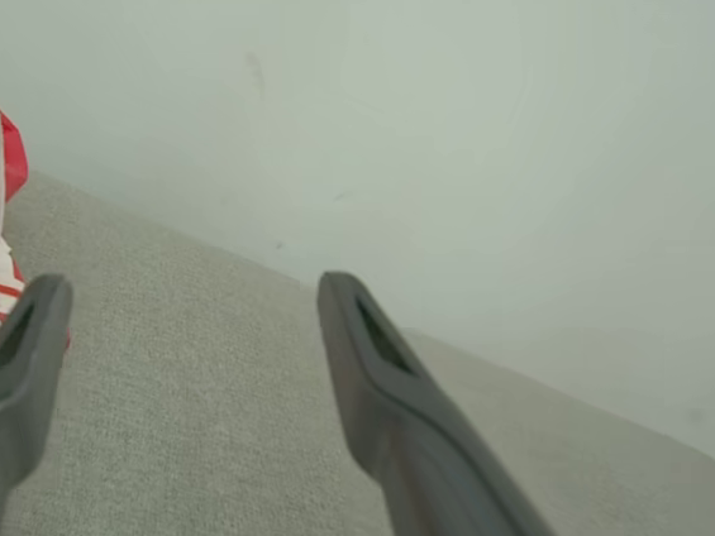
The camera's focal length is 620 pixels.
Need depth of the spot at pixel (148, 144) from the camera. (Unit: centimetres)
Approx. 63.4 cm

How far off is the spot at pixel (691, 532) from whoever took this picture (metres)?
Approx. 0.505 m

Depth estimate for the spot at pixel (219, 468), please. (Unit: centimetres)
Approx. 25.2 cm

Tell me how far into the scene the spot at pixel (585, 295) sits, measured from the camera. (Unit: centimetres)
Approx. 90.8 cm

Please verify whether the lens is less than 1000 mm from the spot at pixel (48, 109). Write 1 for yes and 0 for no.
1

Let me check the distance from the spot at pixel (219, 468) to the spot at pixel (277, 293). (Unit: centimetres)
Approx. 18.6 cm

